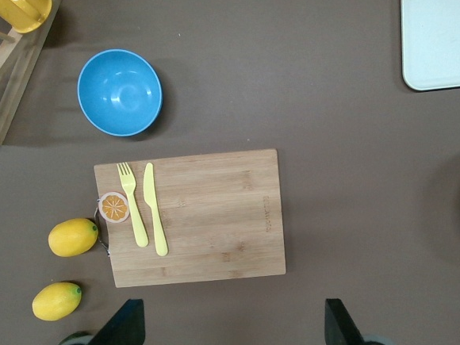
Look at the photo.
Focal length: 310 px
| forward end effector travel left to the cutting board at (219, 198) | 40 cm. |
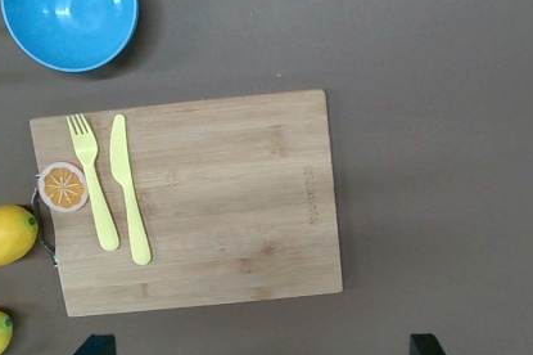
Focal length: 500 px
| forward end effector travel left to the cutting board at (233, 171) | 40 cm. |
